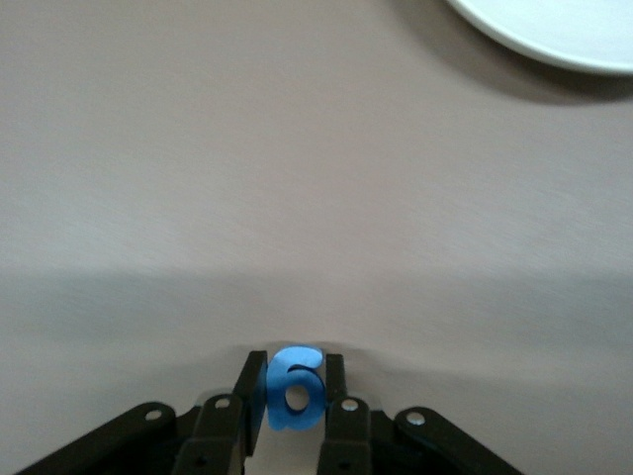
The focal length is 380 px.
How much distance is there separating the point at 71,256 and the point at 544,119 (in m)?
0.234

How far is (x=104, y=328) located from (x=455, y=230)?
17.1cm

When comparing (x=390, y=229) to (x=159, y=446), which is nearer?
(x=159, y=446)

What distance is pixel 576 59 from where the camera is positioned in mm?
155

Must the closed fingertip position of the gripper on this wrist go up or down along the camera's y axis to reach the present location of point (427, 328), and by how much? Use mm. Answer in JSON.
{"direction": "up", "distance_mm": 24}

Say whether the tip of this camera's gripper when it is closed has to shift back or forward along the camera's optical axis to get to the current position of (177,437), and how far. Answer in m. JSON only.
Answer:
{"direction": "back", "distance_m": 0.056}

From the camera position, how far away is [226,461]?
86 millimetres

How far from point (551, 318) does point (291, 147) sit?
140 millimetres

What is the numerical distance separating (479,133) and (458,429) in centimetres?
13.0

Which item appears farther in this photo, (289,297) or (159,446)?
(289,297)

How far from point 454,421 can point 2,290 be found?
22.3 centimetres

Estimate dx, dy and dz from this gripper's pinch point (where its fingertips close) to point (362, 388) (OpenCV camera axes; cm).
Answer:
(2.9, 0.3, 0.7)

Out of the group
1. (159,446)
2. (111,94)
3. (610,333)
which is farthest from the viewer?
(111,94)

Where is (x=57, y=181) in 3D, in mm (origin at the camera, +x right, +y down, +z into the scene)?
(-131, -30, 190)

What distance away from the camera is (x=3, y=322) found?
18.6cm

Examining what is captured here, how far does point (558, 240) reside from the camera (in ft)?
0.557

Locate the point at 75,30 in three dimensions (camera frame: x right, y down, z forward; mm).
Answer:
(-126, -109, 196)

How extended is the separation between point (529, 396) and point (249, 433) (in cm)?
12.1

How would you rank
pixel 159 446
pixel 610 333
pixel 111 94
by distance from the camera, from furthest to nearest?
1. pixel 111 94
2. pixel 610 333
3. pixel 159 446

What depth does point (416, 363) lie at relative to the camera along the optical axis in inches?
6.70

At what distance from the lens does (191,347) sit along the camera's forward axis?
0.178m

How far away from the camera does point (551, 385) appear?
0.165 metres

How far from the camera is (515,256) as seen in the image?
0.560ft

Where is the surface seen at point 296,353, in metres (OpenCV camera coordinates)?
(-0.009, 0.043, 0.147)

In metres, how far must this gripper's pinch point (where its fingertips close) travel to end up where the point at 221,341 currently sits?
0.041

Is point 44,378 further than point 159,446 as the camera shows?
Yes

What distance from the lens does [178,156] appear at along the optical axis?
18.6 cm
